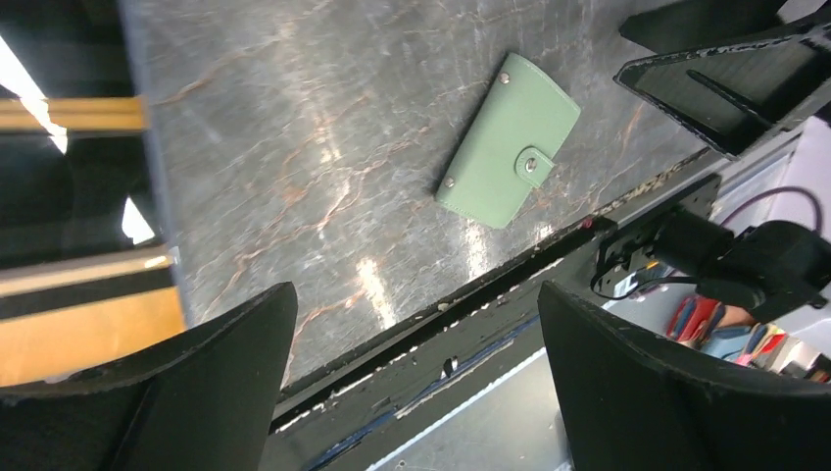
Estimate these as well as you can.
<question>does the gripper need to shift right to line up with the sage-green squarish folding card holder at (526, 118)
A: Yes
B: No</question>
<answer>A: Yes</answer>
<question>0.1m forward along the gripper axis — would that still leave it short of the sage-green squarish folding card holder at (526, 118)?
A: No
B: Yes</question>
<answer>B: Yes</answer>
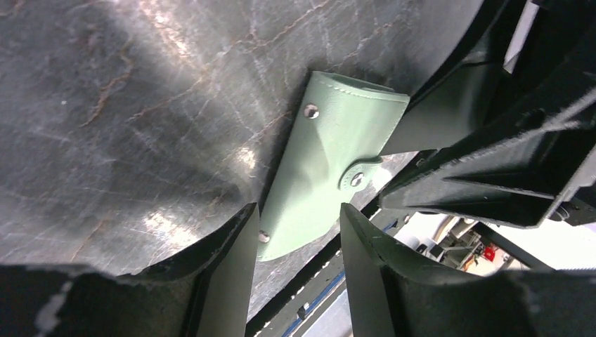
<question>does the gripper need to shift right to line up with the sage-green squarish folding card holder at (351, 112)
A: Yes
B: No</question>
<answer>A: Yes</answer>
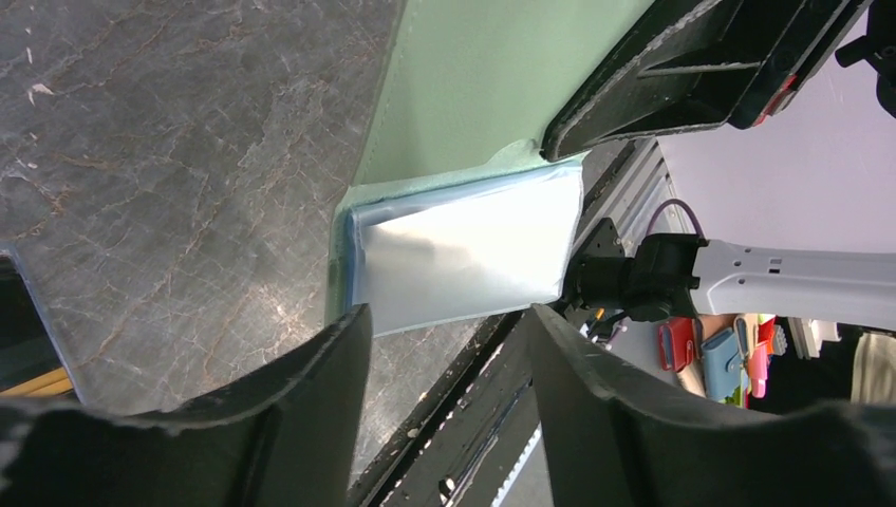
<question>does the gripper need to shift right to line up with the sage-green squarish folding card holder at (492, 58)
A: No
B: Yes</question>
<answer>B: Yes</answer>
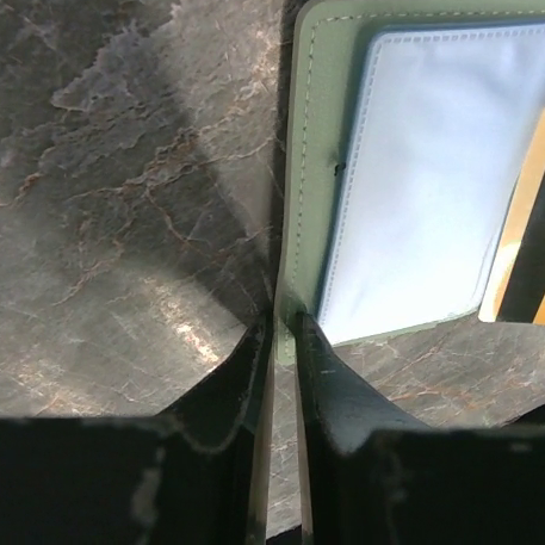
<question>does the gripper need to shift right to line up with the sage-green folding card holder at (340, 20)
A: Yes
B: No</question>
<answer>A: Yes</answer>
